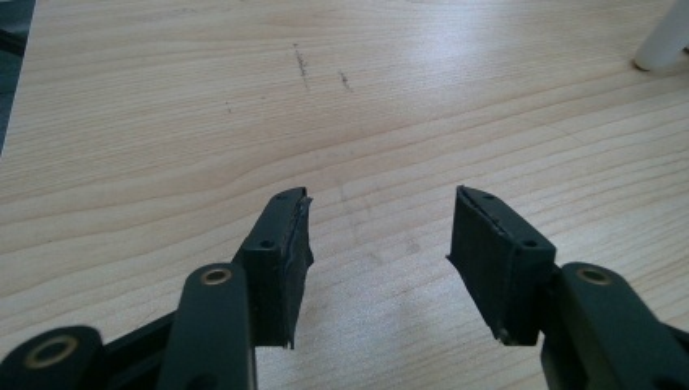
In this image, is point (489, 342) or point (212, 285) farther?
point (489, 342)

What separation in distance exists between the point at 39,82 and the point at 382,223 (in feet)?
0.642

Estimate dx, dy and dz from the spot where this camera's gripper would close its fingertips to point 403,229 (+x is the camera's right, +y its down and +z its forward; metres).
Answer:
(0.014, 0.008, 0.033)

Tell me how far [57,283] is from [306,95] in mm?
134

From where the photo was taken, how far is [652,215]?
151 mm

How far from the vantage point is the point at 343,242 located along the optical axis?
142 millimetres

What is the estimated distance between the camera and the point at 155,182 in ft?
0.508

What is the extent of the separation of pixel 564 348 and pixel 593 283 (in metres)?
0.013

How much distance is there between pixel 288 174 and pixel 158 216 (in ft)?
0.187

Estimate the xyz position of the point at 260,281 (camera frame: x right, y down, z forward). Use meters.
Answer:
(-0.017, 0.018, 0.072)

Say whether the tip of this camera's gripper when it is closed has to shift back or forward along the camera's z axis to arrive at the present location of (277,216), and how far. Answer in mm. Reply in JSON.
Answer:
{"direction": "back", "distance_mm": 28}

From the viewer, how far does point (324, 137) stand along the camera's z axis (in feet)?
0.557

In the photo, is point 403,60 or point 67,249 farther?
point 403,60

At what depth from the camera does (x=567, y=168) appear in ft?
0.537

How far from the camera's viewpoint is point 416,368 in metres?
0.119

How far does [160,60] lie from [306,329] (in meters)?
0.168

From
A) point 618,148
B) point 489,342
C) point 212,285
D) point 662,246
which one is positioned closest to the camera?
point 212,285

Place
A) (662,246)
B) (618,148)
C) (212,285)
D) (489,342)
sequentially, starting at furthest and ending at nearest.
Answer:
1. (618,148)
2. (662,246)
3. (489,342)
4. (212,285)

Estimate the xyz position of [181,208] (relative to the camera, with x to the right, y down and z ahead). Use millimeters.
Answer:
(-68, 6, 148)

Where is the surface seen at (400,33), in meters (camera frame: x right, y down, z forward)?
(0.035, -0.098, 0.213)

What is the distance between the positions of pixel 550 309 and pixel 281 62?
17.7cm

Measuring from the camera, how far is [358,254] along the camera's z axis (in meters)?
0.139

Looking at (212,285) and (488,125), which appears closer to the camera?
(212,285)

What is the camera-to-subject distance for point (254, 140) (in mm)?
168

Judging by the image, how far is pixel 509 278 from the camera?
0.236 ft

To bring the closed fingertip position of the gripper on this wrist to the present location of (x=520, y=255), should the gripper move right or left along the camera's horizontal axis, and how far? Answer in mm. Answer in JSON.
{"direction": "right", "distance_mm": 25}

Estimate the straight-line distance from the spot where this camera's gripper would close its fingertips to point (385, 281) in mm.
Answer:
35
